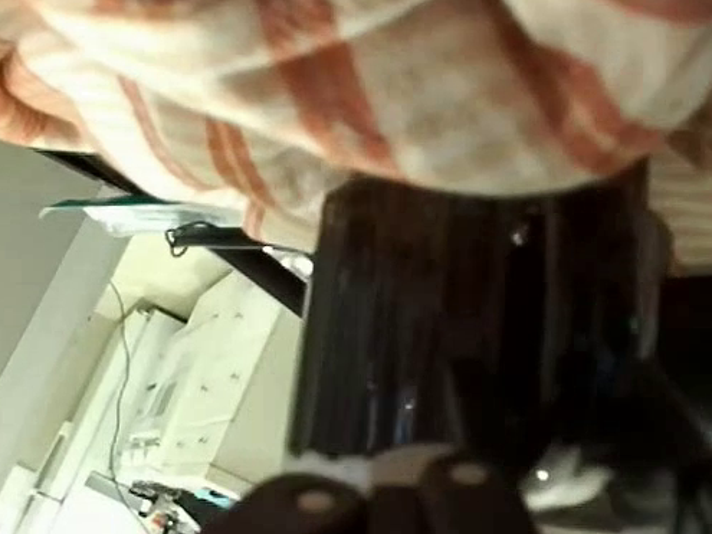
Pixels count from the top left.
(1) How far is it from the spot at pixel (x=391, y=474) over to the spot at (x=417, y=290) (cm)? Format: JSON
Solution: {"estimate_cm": 4.2}
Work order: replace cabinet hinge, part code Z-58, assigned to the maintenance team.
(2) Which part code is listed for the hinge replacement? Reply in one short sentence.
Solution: The part code listed is Z-58.
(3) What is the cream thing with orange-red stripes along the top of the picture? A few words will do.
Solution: A piece of striped fabric
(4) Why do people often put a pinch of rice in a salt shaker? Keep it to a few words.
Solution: To absorb moisture and prevent clumping
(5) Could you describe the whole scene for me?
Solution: A close-up, tilted view shows a dark, shiny, ribbed object in front of the gripper, with cream and orange-striped fabric above it. Behind them is a bright room with pale drawers, a thin hanging cable and some blurry clutter.
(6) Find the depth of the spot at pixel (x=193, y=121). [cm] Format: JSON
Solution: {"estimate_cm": 23.7}
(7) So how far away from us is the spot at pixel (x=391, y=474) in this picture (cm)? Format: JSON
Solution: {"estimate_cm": 13.9}
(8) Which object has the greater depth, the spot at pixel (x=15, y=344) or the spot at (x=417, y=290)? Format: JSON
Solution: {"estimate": "spot at pixel (x=15, y=344)"}
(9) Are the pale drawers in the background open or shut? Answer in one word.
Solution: Shut
